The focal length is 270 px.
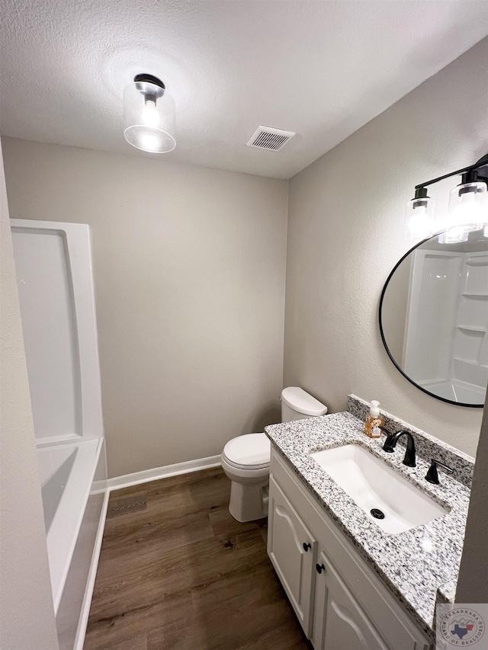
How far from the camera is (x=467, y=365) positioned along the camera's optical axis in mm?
1090

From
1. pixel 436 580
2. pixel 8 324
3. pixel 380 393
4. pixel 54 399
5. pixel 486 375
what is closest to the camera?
pixel 8 324

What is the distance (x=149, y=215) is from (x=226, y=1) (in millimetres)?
1271

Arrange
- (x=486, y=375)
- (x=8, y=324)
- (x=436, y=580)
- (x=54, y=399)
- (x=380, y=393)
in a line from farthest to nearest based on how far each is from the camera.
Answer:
1. (x=54, y=399)
2. (x=380, y=393)
3. (x=486, y=375)
4. (x=436, y=580)
5. (x=8, y=324)

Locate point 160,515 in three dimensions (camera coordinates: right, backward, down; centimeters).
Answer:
(-59, -190, 134)

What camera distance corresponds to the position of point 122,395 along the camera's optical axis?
2.07 metres

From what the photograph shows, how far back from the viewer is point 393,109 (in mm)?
1344

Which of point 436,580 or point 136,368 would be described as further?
point 136,368

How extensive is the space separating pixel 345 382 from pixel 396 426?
1.34 feet

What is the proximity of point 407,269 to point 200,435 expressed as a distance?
199cm

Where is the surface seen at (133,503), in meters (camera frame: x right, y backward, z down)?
(-0.82, -2.01, 1.32)

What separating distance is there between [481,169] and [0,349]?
5.03ft

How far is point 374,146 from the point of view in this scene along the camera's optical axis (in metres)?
1.46

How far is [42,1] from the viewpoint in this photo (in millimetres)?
904

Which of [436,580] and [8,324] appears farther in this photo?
[436,580]

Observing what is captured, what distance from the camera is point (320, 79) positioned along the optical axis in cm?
120

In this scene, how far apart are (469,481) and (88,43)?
2.28m

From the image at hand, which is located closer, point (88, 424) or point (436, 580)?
point (436, 580)

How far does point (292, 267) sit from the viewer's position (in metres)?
2.29

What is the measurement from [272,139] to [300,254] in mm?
814

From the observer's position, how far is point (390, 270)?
1.42 metres

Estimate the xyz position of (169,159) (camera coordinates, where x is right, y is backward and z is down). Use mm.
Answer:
(-533, -1947, -1187)

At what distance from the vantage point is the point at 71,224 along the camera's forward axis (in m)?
1.78
